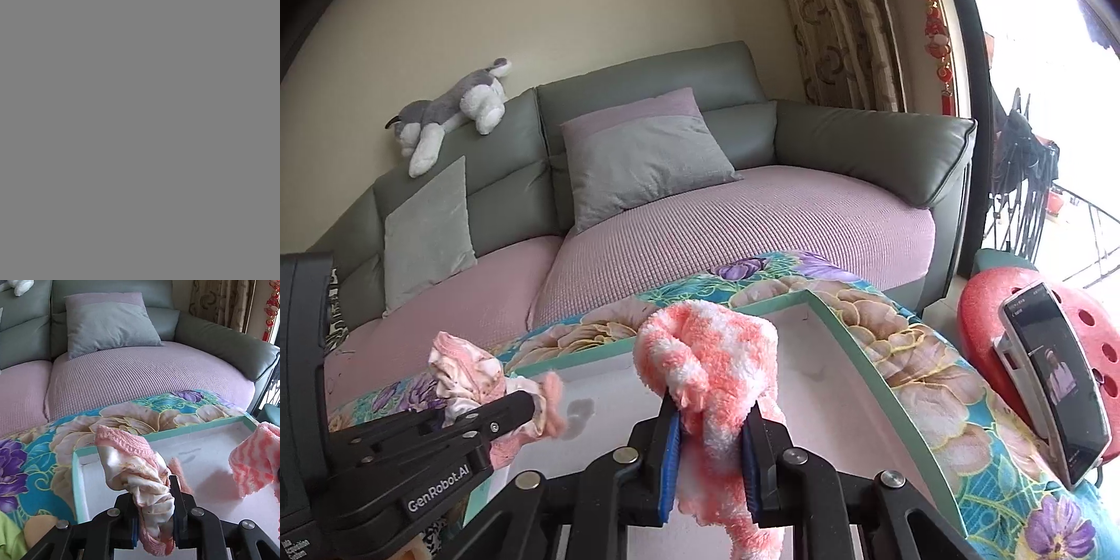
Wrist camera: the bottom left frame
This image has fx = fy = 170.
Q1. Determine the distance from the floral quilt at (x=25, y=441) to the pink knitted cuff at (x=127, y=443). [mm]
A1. I'd say 248 mm.

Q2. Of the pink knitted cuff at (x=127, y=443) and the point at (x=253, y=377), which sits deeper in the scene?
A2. The point at (x=253, y=377), I'd say.

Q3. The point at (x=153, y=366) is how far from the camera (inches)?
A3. Somewhere near 19.4 in.

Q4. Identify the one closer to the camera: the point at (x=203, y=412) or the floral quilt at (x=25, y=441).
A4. the floral quilt at (x=25, y=441)

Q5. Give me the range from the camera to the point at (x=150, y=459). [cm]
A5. The camera is 9.1 cm from the point at (x=150, y=459).

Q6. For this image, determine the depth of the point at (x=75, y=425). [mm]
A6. It's about 279 mm away.

